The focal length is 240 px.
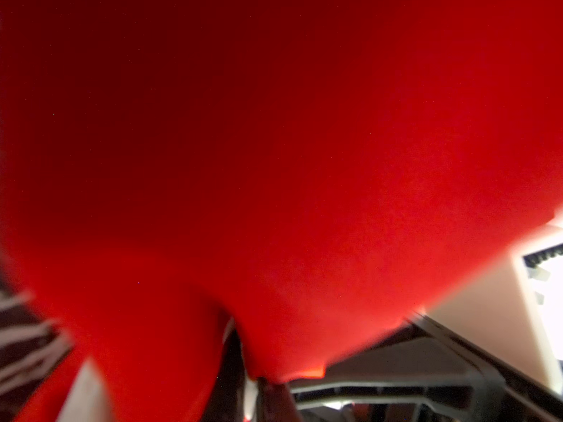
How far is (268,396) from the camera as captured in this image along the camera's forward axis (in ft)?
0.202

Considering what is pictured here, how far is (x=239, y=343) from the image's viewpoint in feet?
0.267

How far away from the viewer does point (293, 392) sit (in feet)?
0.326

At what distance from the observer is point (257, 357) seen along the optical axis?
7.3 cm

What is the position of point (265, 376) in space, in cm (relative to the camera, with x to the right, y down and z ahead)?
(-0.5, 4.4, 6.8)

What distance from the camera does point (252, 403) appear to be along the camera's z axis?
2.82 inches

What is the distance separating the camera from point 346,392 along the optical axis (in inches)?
4.16

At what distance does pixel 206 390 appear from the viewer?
0.080 meters

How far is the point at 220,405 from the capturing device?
0.190ft

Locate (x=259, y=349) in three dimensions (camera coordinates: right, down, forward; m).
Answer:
(-0.007, 0.039, 0.074)

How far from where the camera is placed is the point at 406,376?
10.6 centimetres

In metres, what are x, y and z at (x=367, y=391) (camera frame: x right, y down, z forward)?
(0.035, 0.070, 0.106)
